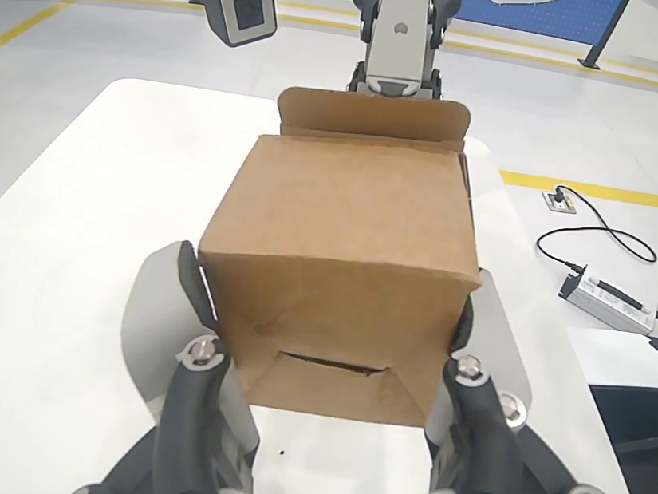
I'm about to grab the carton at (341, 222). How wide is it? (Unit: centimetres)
7.4 cm.
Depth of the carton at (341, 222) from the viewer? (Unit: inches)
4.1 in.
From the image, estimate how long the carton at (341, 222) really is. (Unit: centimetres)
11.5 cm.
